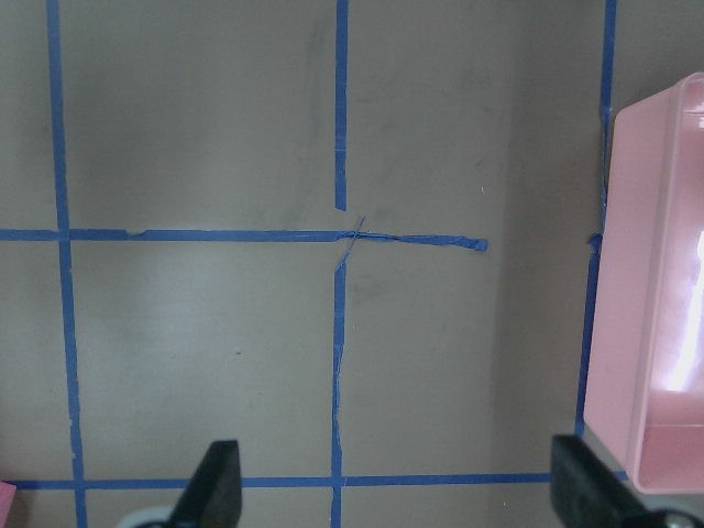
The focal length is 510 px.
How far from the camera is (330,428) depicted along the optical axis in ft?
1.592

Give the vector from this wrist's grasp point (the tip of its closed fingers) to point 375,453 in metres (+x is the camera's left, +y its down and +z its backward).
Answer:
(-0.009, 0.123, -0.330)

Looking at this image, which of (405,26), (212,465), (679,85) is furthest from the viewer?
(405,26)

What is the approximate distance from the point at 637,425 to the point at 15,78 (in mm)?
579

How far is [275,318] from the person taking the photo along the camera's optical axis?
0.468 meters

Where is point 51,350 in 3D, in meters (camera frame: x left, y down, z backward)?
(0.274, 0.077, -0.462)

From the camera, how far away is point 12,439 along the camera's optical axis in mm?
472

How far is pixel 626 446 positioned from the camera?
409 millimetres

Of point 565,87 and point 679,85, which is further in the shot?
point 565,87

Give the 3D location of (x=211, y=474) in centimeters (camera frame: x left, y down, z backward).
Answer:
(3.5, 5.1, -12.5)

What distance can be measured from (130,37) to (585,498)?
46.3 cm

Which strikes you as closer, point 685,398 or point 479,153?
point 479,153

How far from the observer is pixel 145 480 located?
0.483 metres

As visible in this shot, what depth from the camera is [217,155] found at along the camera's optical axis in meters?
0.445

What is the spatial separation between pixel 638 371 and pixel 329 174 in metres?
0.299

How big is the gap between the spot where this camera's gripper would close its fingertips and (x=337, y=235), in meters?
0.313

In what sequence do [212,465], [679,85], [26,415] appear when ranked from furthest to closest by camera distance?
[26,415] > [679,85] > [212,465]

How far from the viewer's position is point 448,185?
0.459m

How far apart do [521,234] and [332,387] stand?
225mm

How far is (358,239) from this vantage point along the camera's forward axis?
0.462 meters

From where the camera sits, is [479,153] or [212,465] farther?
[479,153]

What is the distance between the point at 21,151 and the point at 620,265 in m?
0.522

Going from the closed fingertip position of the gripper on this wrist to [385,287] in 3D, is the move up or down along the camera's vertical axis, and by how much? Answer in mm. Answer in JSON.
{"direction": "up", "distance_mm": 38}

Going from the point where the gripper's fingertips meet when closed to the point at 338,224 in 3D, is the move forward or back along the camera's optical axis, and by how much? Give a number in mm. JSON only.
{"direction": "forward", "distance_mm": 298}

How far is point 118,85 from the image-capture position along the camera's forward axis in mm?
433

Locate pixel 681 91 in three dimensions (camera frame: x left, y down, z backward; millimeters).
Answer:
(-233, -124, -361)

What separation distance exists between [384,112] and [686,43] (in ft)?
0.912
